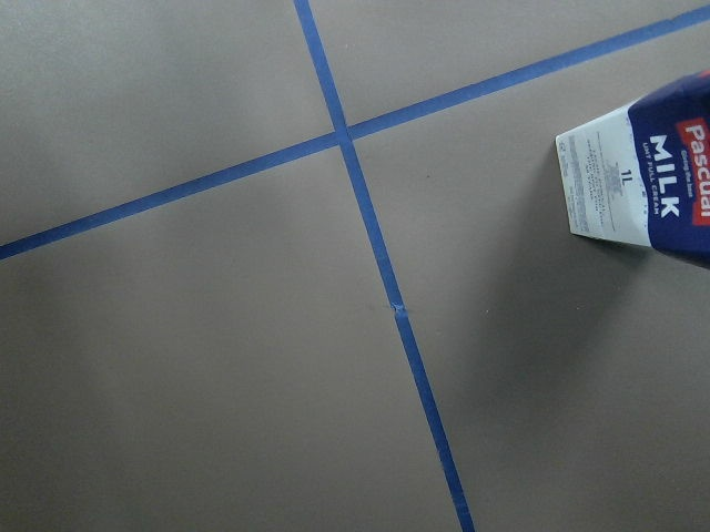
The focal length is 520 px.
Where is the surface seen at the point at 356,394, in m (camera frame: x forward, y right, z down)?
(0.391, 0.001, 0.095)

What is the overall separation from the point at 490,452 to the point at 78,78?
0.411 metres

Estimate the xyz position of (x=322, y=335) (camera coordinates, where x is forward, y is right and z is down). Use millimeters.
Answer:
(387, -25, 50)

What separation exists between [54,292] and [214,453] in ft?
0.574

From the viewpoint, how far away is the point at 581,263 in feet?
1.207

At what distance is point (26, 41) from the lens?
370 millimetres

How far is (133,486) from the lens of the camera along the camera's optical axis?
0.412 m

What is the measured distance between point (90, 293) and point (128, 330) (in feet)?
0.132

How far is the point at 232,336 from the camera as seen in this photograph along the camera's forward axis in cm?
39.1

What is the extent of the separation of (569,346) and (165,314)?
30.1 cm

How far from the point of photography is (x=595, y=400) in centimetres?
38.1

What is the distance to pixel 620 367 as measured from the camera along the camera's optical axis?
376mm

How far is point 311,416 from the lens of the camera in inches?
15.57

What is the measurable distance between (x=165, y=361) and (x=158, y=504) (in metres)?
0.120

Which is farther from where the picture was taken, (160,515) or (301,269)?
(160,515)

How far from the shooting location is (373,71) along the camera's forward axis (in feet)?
1.176

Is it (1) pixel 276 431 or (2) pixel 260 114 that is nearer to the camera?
(2) pixel 260 114

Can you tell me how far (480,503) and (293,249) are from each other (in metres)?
0.242

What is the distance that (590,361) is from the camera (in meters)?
0.377

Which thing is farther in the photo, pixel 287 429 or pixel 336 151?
pixel 287 429

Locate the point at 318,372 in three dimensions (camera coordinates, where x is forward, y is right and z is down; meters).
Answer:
(0.391, -0.028, 0.079)
